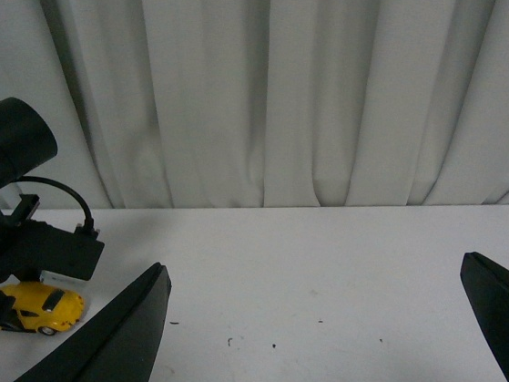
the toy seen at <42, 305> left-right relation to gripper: left
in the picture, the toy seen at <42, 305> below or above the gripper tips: below
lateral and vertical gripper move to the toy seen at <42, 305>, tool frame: left 23 cm, down 21 cm
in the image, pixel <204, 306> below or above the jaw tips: below
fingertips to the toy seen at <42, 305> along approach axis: 17 cm
